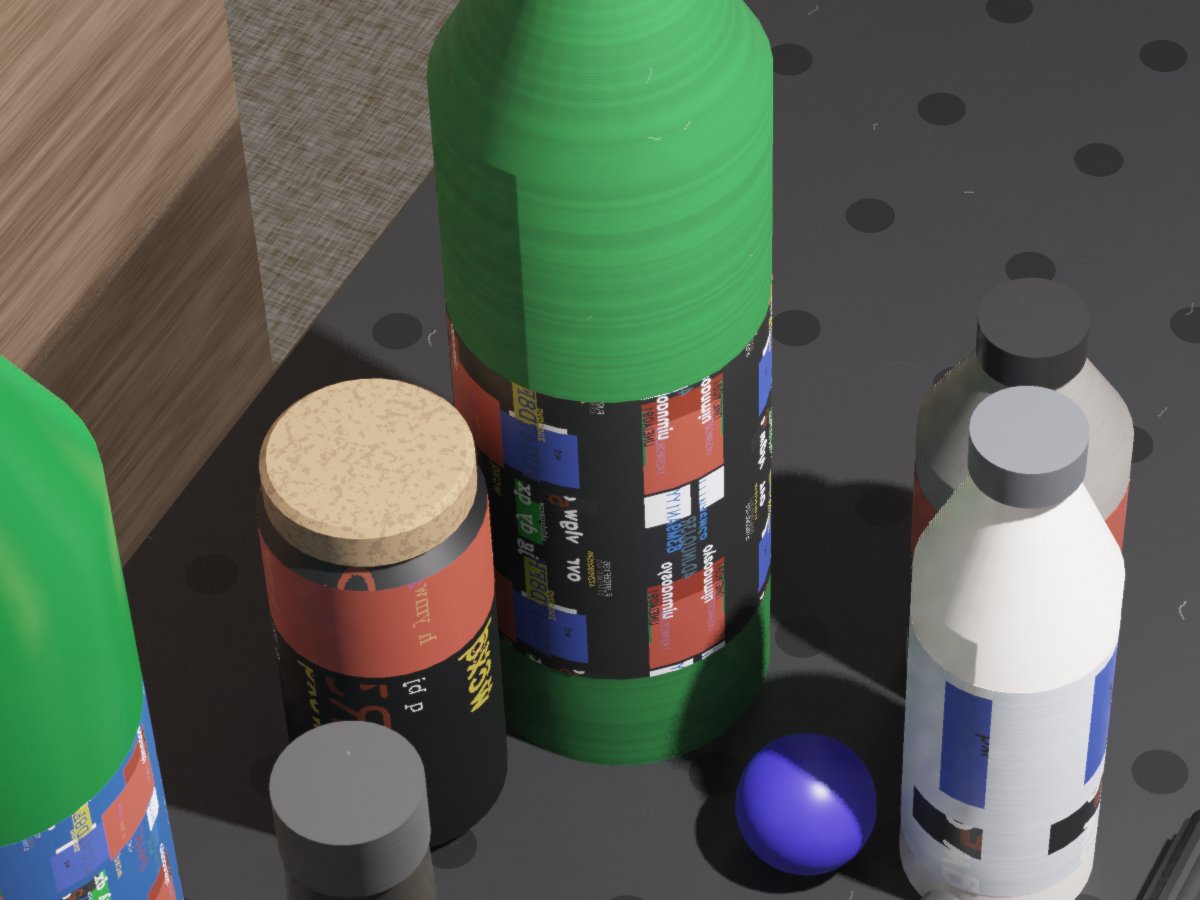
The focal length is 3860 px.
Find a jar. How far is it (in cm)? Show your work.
Pixel: (387, 583)
Endpoints: (272, 622), (495, 605)
Span in the image = √((495 − 272)² + (622 − 605)²) = 224 px
Physical span ≈ 6.0 cm
Distance from the camera = focal length × physical span ÷ span in the image = 3860 × 6.0 ÷ 224 = 103.4 cm
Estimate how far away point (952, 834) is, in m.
1.054
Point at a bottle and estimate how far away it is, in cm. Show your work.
Pixel: (1011, 663)
Endpoints: (909, 638), (1116, 649)
Span in the image = √((1116 − 909)² + (649 − 638)²) = 207 px
Physical span ≈ 5.4 cm
Distance from the camera = focal length × physical span ÷ span in the image = 3860 × 5.4 ÷ 207 = 100.7 cm
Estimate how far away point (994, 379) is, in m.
1.037
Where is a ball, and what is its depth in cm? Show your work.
Pixel: (806, 804)
Endpoints: (806, 733), (806, 874)
Span in the image = 874 − 733 = 141 px
Physical span ≈ 3.9 cm
Distance from the camera = focal length × physical span ÷ span in the image = 3860 × 3.9 ÷ 141 = 106.8 cm
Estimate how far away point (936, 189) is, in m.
1.278
